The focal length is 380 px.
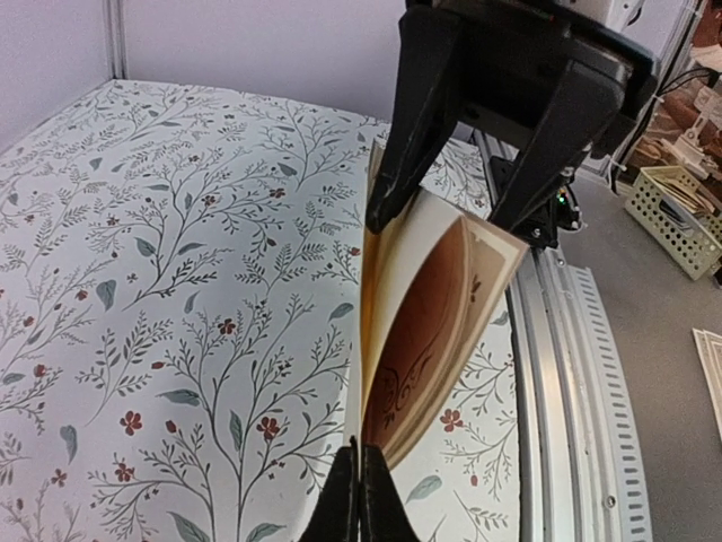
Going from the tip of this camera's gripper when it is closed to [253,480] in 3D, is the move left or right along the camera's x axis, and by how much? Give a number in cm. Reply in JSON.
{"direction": "left", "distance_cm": 6.6}

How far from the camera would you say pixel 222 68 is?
630 mm

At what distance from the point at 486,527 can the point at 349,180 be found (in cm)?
38.5

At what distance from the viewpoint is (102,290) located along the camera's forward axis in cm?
28.1

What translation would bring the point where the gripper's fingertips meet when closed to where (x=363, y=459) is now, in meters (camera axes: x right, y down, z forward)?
(0.001, -0.005, -0.009)

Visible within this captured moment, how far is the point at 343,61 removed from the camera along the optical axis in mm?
600

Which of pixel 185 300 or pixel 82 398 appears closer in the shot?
pixel 82 398

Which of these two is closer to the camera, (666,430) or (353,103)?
(666,430)

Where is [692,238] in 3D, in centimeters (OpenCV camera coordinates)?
(54.2, -4.4, 46.0)

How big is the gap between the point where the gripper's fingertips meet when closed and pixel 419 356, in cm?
3.3

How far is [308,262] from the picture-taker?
13.73 inches

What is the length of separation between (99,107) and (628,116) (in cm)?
68.9

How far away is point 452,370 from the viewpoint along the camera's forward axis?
0.087m

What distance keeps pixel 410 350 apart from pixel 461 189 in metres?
0.430

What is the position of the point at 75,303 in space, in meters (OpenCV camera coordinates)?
(-0.239, 0.032, 0.265)

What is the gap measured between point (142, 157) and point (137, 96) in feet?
0.732

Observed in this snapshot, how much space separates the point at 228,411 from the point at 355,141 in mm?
407

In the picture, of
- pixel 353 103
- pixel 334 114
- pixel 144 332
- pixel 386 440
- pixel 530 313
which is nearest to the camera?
pixel 386 440

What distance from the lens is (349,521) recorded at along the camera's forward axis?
0.203ft

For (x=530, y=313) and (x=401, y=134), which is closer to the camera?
(x=401, y=134)

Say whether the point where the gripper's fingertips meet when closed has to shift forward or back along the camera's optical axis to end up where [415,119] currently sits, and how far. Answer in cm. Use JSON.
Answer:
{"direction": "forward", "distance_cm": 2.6}

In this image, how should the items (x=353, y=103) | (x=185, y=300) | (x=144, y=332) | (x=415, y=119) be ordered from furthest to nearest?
(x=353, y=103) → (x=185, y=300) → (x=144, y=332) → (x=415, y=119)

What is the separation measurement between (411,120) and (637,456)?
347 millimetres

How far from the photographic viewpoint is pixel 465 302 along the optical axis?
0.280 feet

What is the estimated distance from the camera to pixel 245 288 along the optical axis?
31.4 centimetres

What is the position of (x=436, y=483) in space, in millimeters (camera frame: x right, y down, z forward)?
(53, 147, 228)

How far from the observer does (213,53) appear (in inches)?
24.01
